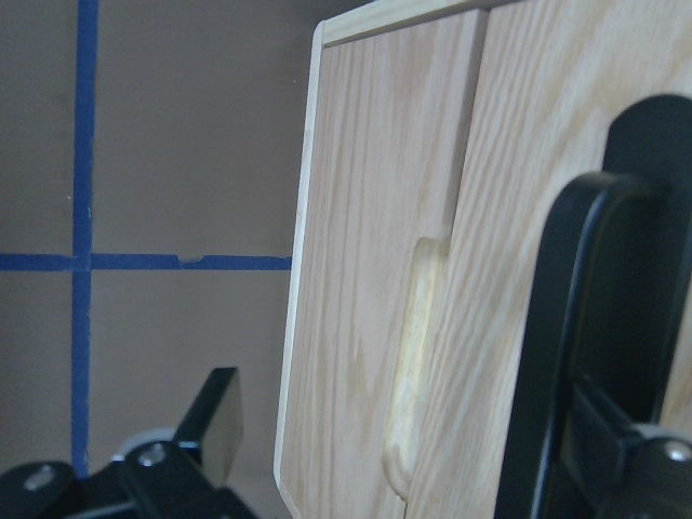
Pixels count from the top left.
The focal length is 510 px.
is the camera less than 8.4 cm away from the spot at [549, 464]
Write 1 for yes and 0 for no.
0

